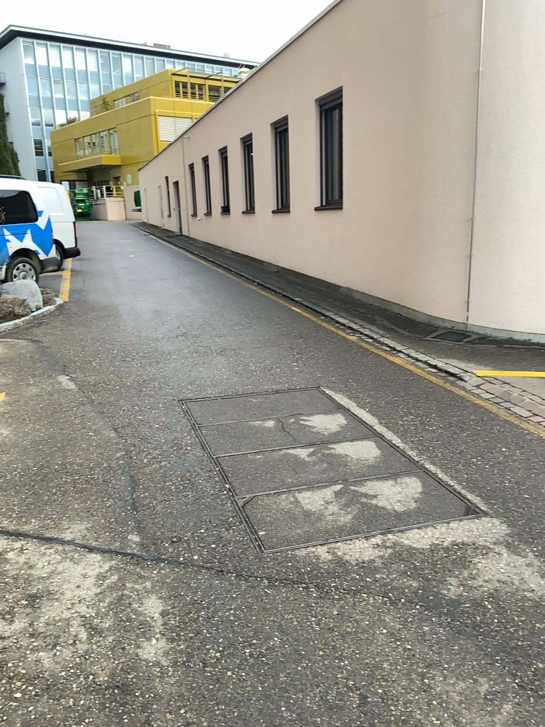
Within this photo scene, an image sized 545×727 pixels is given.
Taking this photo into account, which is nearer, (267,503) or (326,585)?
(326,585)

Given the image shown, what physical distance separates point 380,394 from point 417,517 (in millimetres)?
1933

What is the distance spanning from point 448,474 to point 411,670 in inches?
64.0

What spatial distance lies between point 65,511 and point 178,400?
1.78m

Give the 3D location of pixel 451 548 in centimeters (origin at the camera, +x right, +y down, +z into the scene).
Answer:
(82, 88, 276)

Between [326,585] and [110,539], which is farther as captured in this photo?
[110,539]

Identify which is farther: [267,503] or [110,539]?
[267,503]

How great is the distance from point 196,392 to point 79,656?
9.77ft

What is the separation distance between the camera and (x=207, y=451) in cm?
383

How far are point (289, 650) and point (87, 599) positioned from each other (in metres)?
0.83

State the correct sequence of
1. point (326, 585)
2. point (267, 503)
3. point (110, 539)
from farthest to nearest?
1. point (267, 503)
2. point (110, 539)
3. point (326, 585)

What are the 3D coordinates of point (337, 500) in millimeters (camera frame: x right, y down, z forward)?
(354, 767, 3217)

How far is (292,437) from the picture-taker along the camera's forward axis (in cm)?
406

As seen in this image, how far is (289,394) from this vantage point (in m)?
4.90

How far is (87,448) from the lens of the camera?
12.6 feet

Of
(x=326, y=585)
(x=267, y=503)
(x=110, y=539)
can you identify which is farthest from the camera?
(x=267, y=503)

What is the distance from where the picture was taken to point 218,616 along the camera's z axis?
229 centimetres

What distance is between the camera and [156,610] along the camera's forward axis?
231 cm

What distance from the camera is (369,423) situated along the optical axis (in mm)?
4305

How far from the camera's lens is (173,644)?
6.99 ft

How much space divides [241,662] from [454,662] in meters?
0.73

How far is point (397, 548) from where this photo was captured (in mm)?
2766

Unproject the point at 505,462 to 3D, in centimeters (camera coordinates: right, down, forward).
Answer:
(141, 65, 366)
